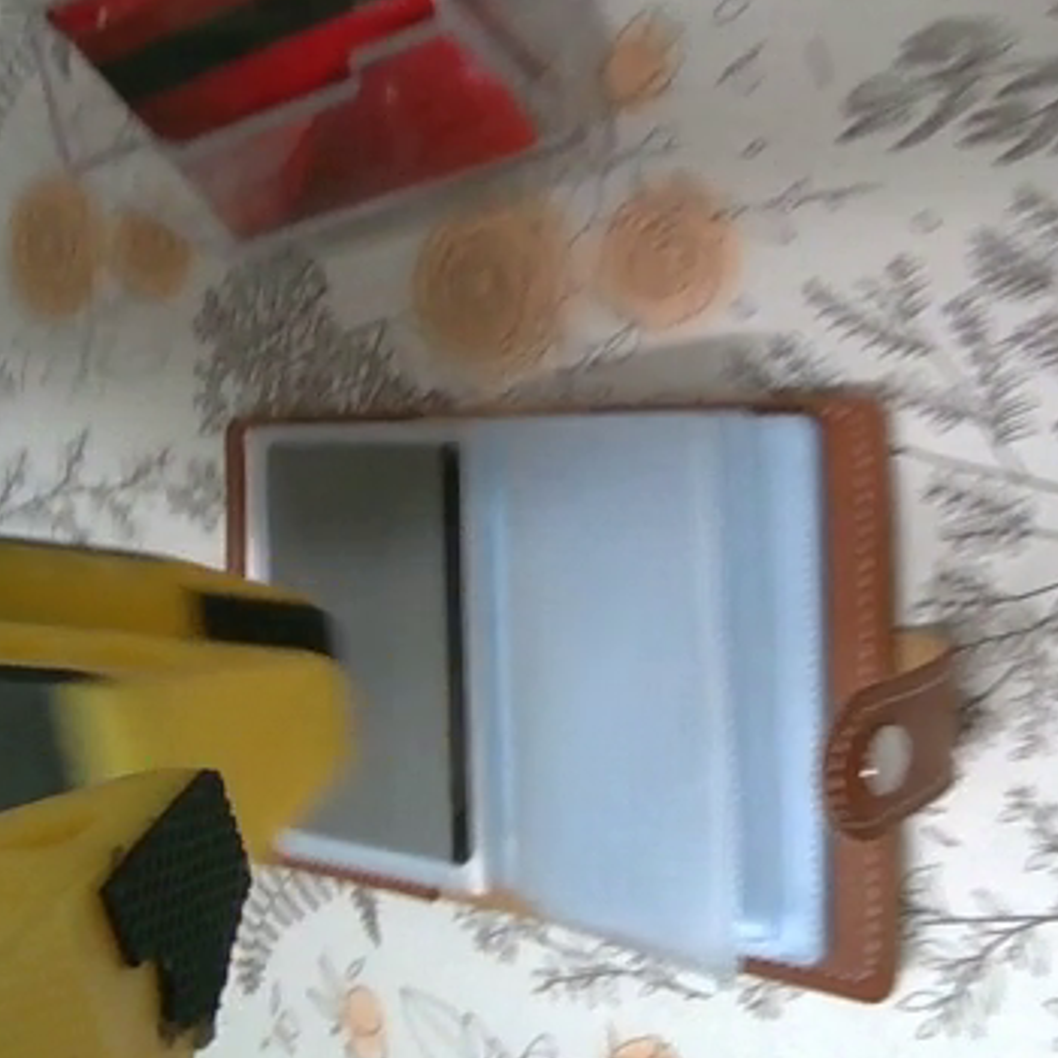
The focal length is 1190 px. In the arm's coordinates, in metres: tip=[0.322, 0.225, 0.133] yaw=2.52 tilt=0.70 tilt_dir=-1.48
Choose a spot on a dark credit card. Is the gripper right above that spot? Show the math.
Dark credit card: at (361, 645)
Spot straight below the gripper: (1033, 617)
Offset right in the picture ≈ -0.137 m
Offset up in the picture ≈ -0.011 m
Picture right, in the arm's axes = (cos(yaw), sin(yaw)) = (cos(2.52), sin(2.52)) = (-0.813, 0.582)
Picture up, in the arm's axes = (-sin(yaw), cos(yaw)) = (-0.582, -0.813)
Move = offset right × picture right + offset up × picture up = -0.137 × (-0.813, 0.582) + (-0.011) × (-0.582, -0.813) = (0.118, -0.071) m
New position = tip + move = (0.322, 0.225) + (0.118, -0.071) = (0.440, 0.154) m
Distance to move = √(0.118² + (-0.071)²) = 0.138 m
Lined up (within 0.02 m)? 0.138 ≥ 0.02, so no
